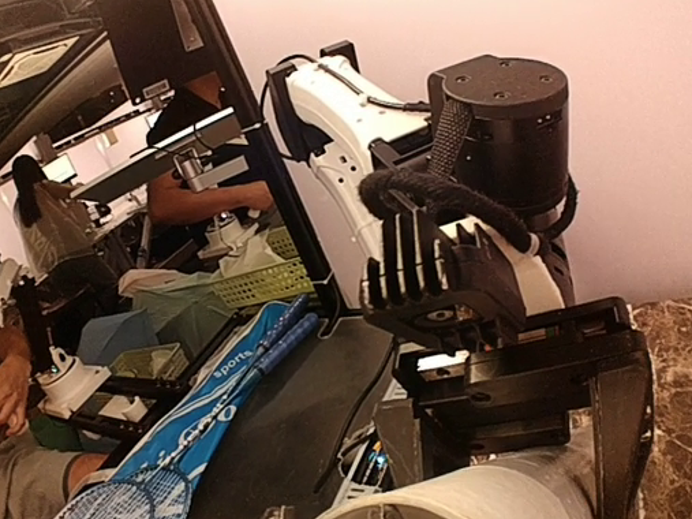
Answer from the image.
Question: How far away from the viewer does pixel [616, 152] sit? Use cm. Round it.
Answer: about 52 cm

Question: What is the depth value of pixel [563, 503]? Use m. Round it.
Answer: about 0.11 m

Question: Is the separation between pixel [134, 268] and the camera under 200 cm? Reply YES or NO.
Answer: NO

